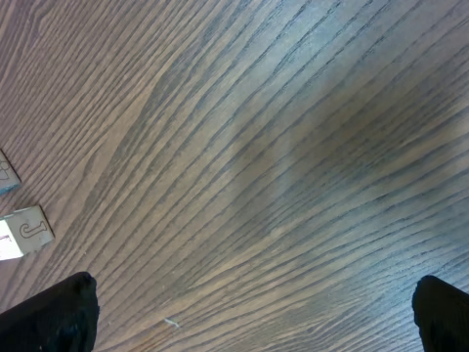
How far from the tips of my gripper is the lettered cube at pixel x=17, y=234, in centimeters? 22.9
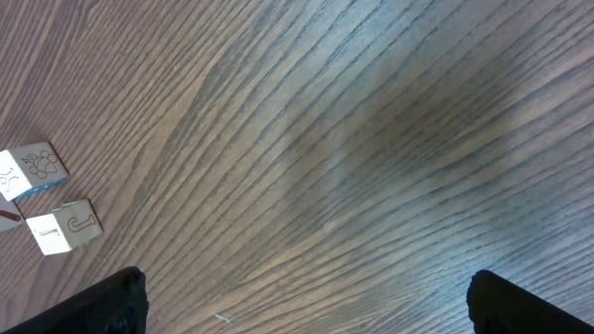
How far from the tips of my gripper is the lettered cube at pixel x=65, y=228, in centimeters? 22.9
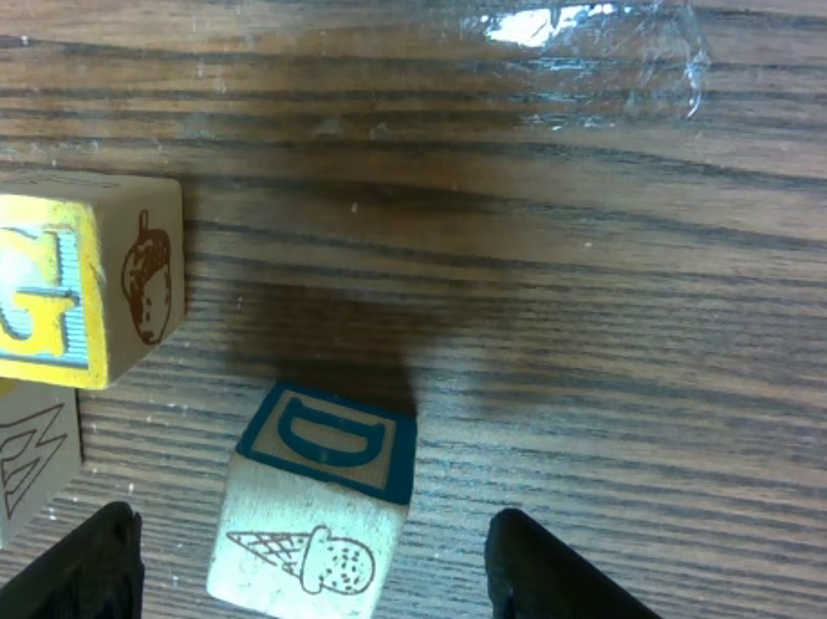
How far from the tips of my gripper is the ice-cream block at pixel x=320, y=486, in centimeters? 1.0
